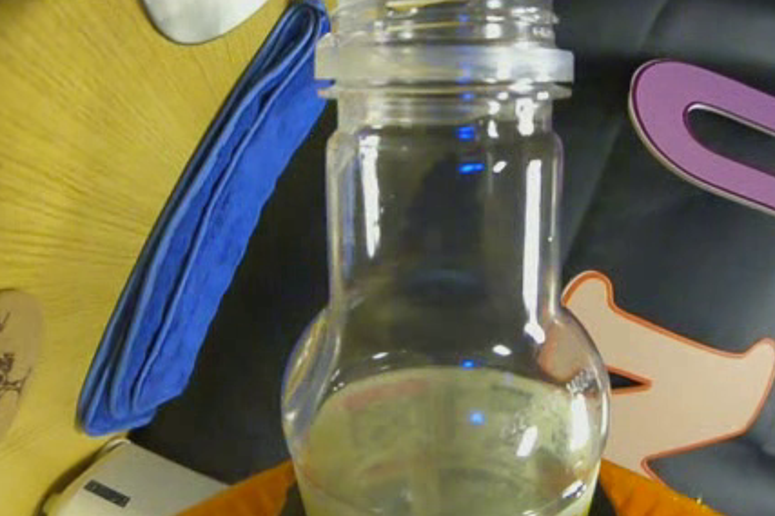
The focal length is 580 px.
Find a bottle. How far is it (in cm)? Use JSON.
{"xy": [443, 367], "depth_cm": 8.9}
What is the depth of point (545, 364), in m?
0.09
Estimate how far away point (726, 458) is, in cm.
61.6
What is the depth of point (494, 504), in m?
0.09
